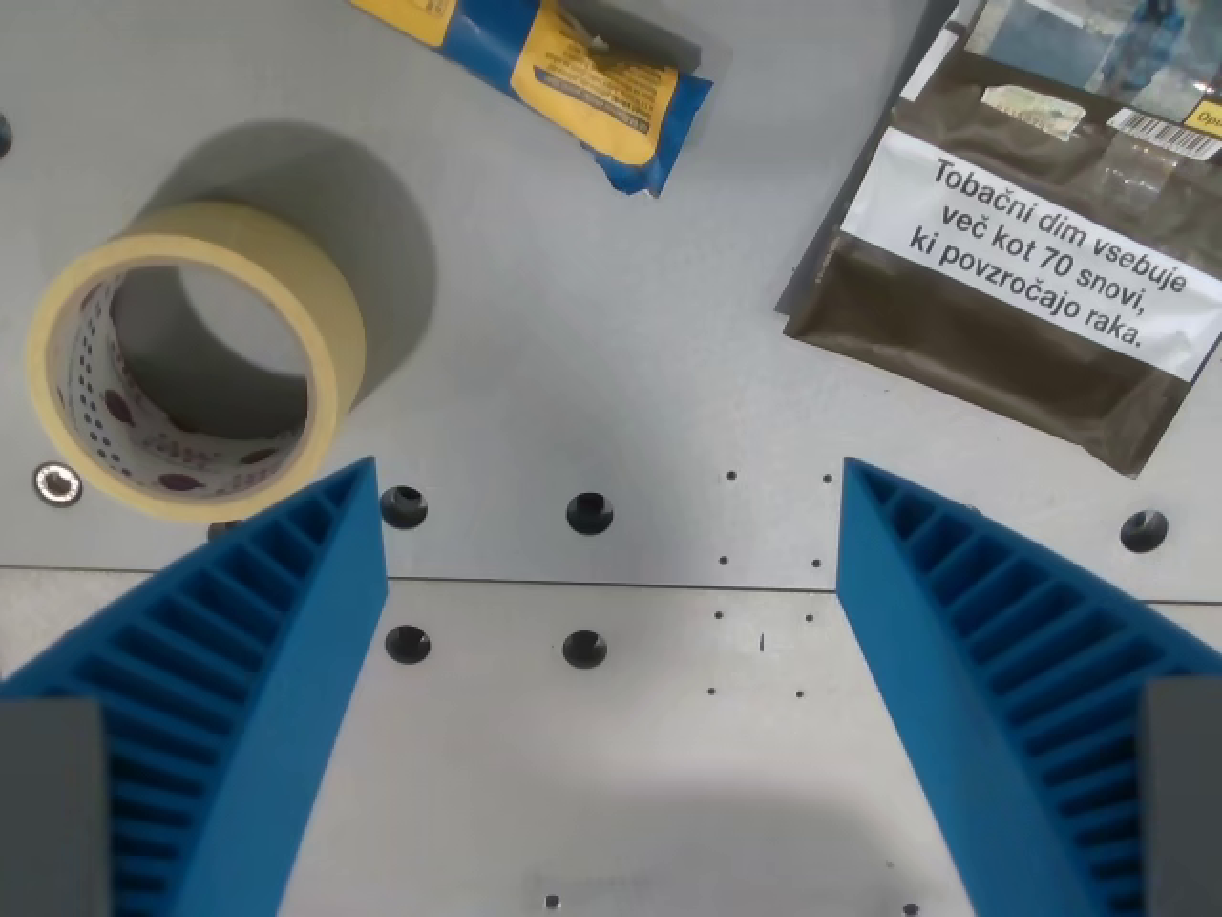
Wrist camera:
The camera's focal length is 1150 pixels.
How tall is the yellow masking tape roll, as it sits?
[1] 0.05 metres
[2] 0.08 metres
[1]
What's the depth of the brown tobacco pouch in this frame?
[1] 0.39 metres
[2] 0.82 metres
[1]
